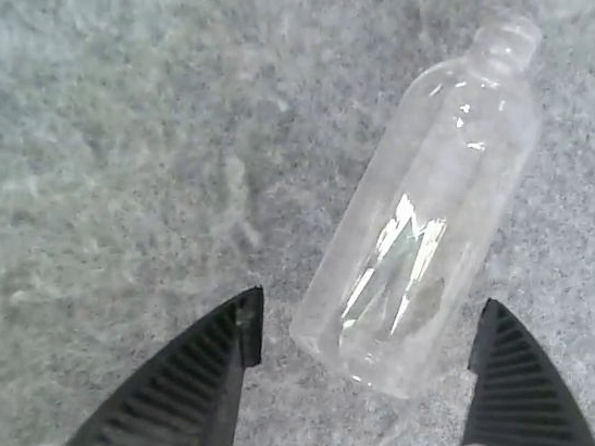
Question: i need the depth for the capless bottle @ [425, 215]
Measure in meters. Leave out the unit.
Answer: 0.172

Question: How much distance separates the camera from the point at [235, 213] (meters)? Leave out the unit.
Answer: 0.153

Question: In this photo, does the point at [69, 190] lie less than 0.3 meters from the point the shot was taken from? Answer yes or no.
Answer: yes

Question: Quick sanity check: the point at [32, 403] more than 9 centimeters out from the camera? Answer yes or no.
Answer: yes

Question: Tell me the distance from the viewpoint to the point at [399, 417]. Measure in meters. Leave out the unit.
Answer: 0.180

